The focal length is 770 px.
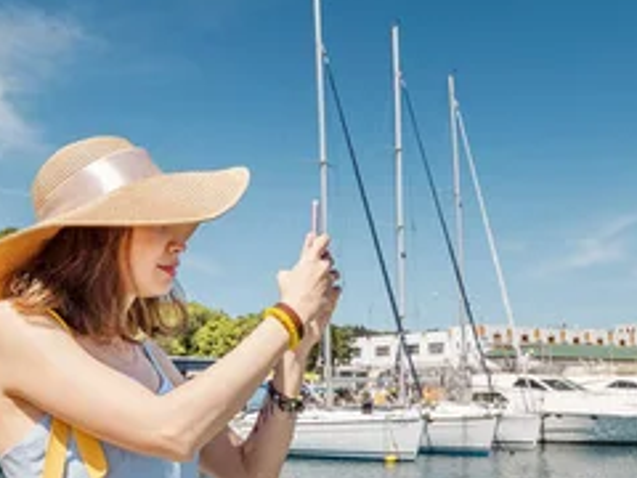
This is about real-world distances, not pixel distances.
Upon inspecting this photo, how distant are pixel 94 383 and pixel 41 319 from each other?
20 cm

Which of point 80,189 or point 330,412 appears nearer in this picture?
point 80,189

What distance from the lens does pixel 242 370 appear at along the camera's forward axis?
1490mm

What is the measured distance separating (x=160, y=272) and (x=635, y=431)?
3079cm

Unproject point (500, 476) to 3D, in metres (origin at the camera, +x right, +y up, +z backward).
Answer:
(5.20, -6.81, -21.08)

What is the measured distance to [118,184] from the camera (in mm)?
1689

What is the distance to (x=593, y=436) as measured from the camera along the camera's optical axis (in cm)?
2900

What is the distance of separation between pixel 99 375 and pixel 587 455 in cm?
2756

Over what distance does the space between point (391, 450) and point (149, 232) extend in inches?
967

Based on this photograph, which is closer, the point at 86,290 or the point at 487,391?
the point at 86,290

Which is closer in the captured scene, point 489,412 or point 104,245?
point 104,245

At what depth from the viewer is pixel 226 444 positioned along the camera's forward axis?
6.54ft

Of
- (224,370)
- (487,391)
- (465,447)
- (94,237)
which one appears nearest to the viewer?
(224,370)

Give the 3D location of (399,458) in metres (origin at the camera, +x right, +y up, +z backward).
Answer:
(2.72, -7.31, -24.98)

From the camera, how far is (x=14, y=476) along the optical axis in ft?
5.08

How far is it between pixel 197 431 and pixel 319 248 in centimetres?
55

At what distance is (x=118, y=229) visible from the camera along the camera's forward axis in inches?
68.2

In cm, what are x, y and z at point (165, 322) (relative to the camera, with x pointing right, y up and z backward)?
(-39, -23, -207)

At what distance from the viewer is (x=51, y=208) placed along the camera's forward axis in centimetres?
177

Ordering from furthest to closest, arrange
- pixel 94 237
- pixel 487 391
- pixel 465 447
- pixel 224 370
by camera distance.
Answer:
pixel 487 391 > pixel 465 447 > pixel 94 237 > pixel 224 370

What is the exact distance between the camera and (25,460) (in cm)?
153

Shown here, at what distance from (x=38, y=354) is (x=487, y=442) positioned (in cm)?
2608

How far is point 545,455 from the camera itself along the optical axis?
86.3 ft
